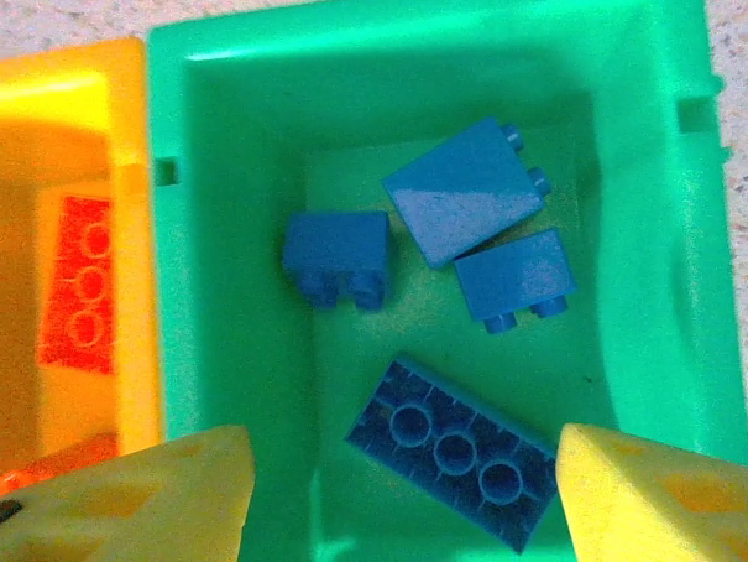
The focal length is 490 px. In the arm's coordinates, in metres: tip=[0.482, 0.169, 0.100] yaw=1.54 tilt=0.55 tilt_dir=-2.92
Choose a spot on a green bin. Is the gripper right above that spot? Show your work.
Green bin: at (643, 216)
Going straight down, the gripper lands at: (433, 393)
Offset right in the image ≈ 0.052 m
Offset up in the image ≈ 0.048 m
Image right, in the arm's axes = (cos(yaw), sin(yaw)) = (cos(1.54), sin(1.54)) = (0.031, 1.000)
Image up, in the arm's axes = (-sin(yaw), cos(yaw)) = (-1.000, 0.031)
Move = offset right × image right + offset up × image up = 0.052 × (0.031, 1.000) + 0.048 × (-1.000, 0.031) = (-0.046, 0.053) m
Target = tip + move = (0.482, 0.169) + (-0.046, 0.053) = (0.436, 0.222) m
Length of the move = √((-0.046)² + 0.053²) = 0.070 m
Lined up (within 0.02 m)? 0.070 ≥ 0.02, so no
